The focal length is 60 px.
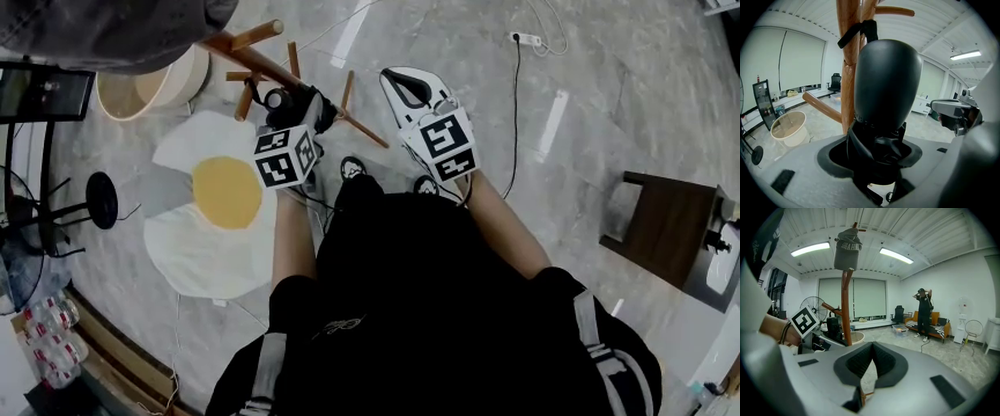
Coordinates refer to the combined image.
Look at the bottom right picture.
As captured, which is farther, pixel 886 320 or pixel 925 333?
pixel 886 320

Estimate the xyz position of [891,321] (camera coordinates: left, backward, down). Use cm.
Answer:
(-110.8, -337.3, 60.9)

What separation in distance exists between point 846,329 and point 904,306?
12.537ft

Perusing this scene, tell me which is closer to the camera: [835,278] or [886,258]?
[886,258]

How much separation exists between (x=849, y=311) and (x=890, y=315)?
216.1 centimetres

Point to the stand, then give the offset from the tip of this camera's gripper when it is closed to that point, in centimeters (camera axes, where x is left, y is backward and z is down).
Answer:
(847, 309), offset (10.0, -14.3, -5.9)

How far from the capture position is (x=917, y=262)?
1837mm

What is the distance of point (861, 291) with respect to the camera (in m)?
3.057

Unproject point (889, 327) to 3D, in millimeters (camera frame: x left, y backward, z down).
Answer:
(-883, -3060, 872)

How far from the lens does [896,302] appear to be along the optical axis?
3.476m

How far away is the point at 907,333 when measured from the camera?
85.90 inches

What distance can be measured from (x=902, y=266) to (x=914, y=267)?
2.158ft

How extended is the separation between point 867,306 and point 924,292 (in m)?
2.534

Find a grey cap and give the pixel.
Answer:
(847,249)

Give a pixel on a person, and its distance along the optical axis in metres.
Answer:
[924,314], 1.596 metres

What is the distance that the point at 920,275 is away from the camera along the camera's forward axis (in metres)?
2.239

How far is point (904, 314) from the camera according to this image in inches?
125.31

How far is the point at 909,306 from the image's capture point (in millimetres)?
3085

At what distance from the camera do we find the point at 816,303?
1.407 meters

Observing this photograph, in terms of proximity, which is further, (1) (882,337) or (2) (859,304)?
(2) (859,304)
